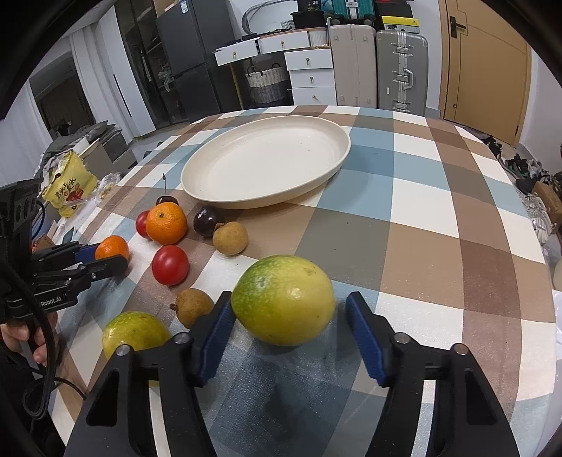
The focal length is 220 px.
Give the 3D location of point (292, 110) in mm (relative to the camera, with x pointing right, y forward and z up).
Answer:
(3, 474, 337)

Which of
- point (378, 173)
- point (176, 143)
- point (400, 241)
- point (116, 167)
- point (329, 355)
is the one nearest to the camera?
point (329, 355)

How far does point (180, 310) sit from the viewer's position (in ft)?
0.485

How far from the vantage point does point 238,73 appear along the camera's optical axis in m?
1.845

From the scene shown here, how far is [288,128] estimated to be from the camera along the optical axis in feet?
1.183

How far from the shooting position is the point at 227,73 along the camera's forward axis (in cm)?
181.5

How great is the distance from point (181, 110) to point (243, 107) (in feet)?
3.630

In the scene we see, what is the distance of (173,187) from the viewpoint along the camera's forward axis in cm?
33.0

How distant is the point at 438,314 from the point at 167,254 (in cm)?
24.8

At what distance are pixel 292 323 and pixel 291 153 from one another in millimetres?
279

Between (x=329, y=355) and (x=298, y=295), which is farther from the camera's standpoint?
(x=329, y=355)

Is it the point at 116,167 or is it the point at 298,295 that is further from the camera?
the point at 116,167

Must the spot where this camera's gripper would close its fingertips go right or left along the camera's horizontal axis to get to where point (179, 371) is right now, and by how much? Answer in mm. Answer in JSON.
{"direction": "left", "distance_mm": 39}

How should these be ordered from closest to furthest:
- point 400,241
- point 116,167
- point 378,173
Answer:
1. point 400,241
2. point 378,173
3. point 116,167

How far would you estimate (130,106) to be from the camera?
7.997 ft

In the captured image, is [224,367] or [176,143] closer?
[224,367]

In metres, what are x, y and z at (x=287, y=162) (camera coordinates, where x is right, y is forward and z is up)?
(-0.006, 0.306, 0.120)

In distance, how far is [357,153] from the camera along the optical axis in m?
0.300

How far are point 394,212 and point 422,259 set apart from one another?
65 mm

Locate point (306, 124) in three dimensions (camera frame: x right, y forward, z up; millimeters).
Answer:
(27, 352, 217)

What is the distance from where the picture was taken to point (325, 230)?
8.44 inches

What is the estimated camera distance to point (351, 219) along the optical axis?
21.8 centimetres

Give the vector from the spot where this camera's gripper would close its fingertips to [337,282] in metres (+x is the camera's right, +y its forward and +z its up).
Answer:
(0.037, 0.048, 0.004)

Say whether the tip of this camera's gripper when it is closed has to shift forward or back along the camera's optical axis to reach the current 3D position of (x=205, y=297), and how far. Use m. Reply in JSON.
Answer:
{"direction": "forward", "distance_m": 0.029}

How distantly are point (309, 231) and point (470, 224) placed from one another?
7.60 inches

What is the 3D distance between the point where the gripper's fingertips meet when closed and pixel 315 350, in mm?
48

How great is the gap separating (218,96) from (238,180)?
244.9cm
